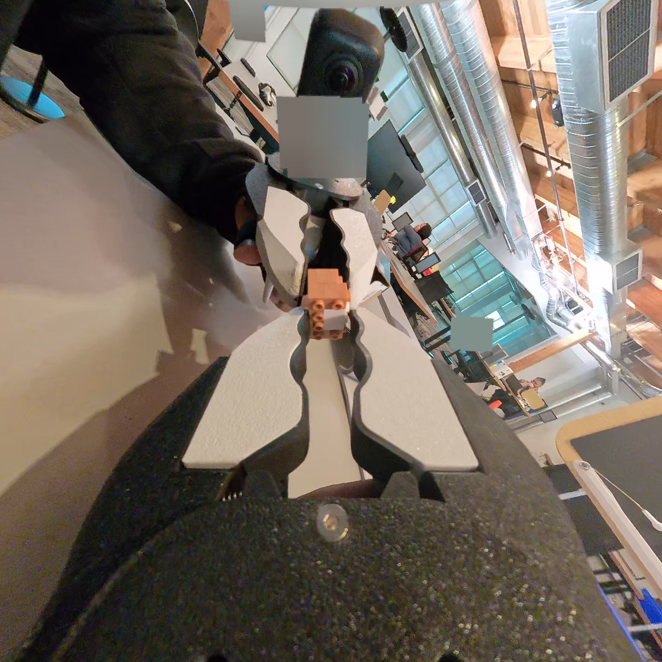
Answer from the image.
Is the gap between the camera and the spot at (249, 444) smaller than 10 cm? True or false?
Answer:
True
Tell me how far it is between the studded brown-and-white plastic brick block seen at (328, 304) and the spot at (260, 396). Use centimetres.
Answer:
5.0 cm
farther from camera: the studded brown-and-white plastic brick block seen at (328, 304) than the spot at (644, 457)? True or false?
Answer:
False
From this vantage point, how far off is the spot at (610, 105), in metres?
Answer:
2.100 m
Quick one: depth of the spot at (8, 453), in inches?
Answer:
4.1 in
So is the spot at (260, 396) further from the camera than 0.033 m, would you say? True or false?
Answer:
True
